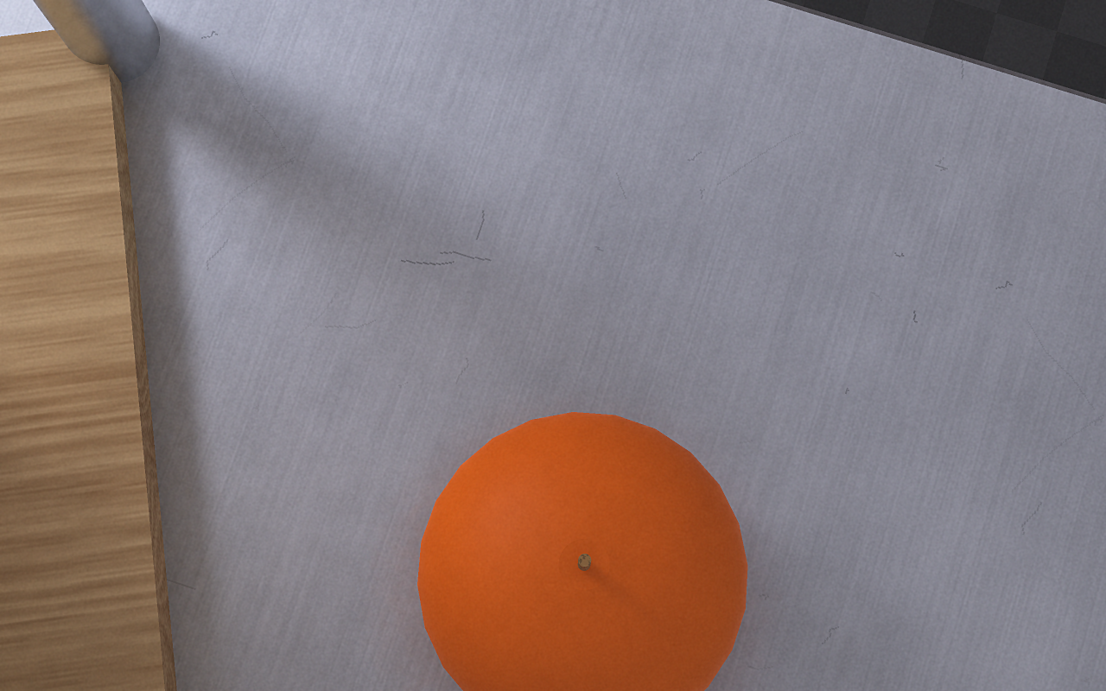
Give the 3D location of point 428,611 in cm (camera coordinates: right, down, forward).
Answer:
(-2.6, 5.5, 38.0)

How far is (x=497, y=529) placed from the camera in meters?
0.366

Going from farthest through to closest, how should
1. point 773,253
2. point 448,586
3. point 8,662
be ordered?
point 773,253, point 8,662, point 448,586

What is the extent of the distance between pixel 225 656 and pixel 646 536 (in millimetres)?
115

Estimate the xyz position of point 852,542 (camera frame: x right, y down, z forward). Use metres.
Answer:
(0.069, 0.045, 0.425)

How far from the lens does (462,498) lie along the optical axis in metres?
0.375

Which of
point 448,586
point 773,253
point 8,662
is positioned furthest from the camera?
point 773,253

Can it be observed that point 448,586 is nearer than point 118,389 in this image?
Yes

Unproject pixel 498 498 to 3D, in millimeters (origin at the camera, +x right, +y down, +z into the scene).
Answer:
(-11, 31, 369)

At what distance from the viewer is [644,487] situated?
0.368m

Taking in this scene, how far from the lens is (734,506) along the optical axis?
0.427 metres

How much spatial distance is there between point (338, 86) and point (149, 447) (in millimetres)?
99

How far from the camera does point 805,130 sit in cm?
44.5

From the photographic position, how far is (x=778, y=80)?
44.7 centimetres

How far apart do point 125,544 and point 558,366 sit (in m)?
0.107

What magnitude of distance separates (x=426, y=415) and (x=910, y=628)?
12.2cm

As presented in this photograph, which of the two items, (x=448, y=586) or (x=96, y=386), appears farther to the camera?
(x=96, y=386)

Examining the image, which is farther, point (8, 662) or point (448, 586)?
point (8, 662)

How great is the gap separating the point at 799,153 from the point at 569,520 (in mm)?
127

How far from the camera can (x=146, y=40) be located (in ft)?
1.438

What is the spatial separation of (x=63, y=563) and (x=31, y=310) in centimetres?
5.9

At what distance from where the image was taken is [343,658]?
0.420 m

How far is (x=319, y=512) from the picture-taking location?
16.81 inches
